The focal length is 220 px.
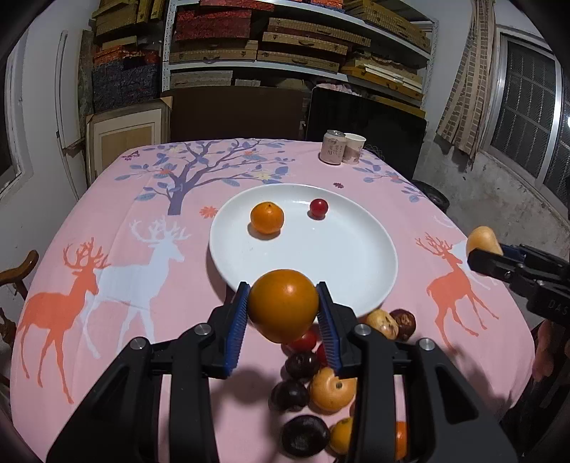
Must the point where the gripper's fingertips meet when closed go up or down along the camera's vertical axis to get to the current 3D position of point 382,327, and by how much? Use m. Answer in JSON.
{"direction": "down", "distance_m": 0.059}

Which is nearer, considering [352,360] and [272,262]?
[352,360]

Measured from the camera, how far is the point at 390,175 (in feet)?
1.916

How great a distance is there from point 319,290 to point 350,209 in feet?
0.921

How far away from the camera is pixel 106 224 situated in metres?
0.282

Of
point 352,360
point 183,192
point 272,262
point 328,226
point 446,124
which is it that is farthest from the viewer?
point 446,124

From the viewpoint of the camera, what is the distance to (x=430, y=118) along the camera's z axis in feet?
4.309

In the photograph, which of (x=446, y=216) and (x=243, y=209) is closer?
(x=243, y=209)

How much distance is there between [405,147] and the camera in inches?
56.59

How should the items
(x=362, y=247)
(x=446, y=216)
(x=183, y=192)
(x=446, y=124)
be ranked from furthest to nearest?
(x=446, y=124), (x=446, y=216), (x=183, y=192), (x=362, y=247)

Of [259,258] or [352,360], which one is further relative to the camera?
[259,258]

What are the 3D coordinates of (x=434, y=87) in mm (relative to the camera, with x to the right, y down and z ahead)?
(1265, -1216, 1165)

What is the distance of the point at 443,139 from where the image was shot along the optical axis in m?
1.245

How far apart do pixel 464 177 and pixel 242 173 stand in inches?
62.17

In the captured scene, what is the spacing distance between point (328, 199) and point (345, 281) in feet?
0.539

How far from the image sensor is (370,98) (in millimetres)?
1290

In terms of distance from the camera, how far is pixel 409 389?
5.5 centimetres

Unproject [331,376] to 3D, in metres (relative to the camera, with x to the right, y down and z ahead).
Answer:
(0.043, 0.122, 0.156)

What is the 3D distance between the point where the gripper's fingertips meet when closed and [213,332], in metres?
0.060

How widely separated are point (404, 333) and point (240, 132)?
4.439 feet

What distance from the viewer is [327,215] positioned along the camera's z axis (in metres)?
0.371

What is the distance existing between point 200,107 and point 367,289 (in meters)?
1.337

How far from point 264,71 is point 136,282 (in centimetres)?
141.9

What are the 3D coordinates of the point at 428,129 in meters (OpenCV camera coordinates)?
(1.228, -0.879, 1.369)

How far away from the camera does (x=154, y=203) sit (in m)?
0.346

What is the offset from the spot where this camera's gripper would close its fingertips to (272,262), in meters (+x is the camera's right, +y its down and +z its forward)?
(-0.012, 0.001, 0.148)

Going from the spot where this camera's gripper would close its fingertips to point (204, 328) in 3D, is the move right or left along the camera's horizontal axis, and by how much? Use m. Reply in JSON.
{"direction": "left", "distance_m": 0.030}
